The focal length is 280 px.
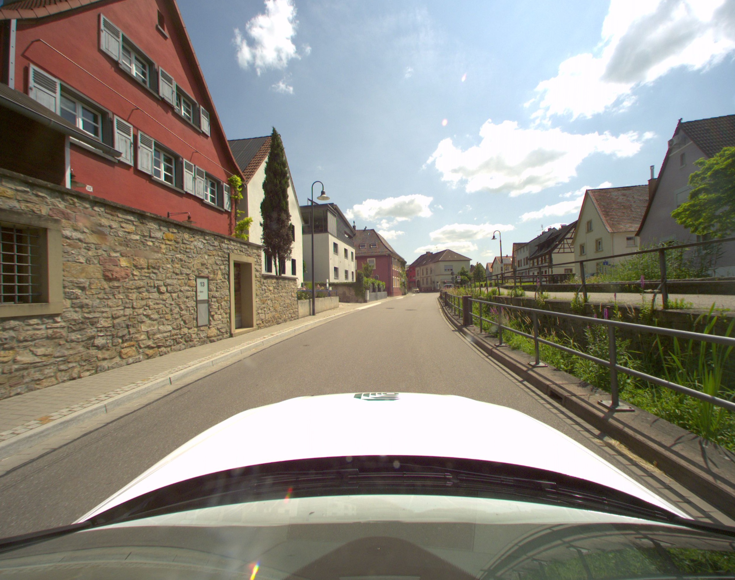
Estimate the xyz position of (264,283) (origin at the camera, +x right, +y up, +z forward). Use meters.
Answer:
(-3.89, 0.17, 9.94)

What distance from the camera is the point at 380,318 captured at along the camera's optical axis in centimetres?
1372

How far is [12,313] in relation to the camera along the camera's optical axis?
3586mm

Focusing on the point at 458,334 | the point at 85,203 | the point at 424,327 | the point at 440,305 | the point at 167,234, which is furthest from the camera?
the point at 440,305

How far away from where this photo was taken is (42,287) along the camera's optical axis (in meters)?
4.02

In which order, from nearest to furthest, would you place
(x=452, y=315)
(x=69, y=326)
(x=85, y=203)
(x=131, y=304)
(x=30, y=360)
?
(x=30, y=360), (x=69, y=326), (x=85, y=203), (x=131, y=304), (x=452, y=315)

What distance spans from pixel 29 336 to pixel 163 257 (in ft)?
8.25

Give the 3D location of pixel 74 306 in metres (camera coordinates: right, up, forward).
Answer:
(-4.64, -0.28, 4.28)

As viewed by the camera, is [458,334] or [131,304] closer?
[131,304]

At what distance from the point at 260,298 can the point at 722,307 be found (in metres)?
10.6

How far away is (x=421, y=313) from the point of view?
51.5ft

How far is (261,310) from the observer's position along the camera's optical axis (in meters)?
9.68

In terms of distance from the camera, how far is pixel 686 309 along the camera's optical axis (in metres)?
4.03

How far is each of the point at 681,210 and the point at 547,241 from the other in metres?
45.7

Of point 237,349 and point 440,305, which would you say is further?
point 440,305

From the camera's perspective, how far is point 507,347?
250 inches

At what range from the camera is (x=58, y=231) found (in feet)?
13.4

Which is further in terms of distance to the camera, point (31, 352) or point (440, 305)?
point (440, 305)

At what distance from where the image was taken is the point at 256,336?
8026 mm

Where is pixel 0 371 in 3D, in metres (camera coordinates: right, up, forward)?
(-4.71, -1.04, 3.47)

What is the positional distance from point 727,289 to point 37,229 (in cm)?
1250

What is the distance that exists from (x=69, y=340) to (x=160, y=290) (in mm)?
1746

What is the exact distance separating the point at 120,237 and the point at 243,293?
4.30 meters
